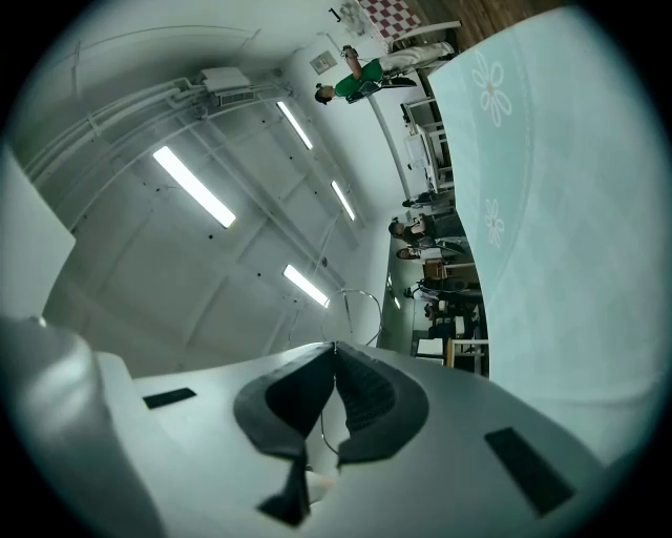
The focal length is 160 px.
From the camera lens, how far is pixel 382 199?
15.542 ft

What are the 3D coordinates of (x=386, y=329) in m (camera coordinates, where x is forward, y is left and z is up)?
(4.672, -1.642, -1.973)

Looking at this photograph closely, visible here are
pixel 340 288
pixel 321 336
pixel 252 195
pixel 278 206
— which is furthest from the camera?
pixel 340 288

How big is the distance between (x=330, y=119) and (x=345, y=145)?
0.815 m

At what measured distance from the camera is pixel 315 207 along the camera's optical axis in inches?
155.45

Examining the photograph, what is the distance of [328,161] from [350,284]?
3474 mm

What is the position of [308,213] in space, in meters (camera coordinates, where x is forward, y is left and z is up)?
(3.737, 0.650, 1.296)

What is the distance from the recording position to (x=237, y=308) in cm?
246.5

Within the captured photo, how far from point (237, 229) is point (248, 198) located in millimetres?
642

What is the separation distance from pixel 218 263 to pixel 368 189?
445.9 centimetres

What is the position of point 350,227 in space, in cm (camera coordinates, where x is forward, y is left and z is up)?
(470.6, -46.6, 119.2)

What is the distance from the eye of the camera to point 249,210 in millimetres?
2616

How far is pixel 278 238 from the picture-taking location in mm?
3160

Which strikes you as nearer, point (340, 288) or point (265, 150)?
point (265, 150)

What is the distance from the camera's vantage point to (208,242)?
6.842 feet

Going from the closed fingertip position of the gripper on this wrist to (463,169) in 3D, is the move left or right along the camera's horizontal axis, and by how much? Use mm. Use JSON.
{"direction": "right", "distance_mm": 559}

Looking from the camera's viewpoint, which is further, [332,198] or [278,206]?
[332,198]

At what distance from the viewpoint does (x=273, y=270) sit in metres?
3.049

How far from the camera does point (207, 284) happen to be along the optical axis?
2077 millimetres

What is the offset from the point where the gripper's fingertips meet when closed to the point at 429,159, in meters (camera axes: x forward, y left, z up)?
(1.483, -1.202, 1.406)

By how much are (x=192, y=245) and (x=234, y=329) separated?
153.9 centimetres

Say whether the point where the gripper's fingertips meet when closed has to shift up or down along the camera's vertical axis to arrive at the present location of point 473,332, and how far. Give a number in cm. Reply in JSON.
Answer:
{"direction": "down", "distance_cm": 104.3}

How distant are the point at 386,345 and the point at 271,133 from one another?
21.451ft

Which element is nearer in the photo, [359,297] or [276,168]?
[276,168]

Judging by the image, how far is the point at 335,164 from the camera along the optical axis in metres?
4.079

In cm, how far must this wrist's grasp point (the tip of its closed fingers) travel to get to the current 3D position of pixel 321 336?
402.3

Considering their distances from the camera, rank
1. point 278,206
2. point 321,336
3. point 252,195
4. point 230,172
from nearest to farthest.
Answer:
point 230,172, point 252,195, point 278,206, point 321,336
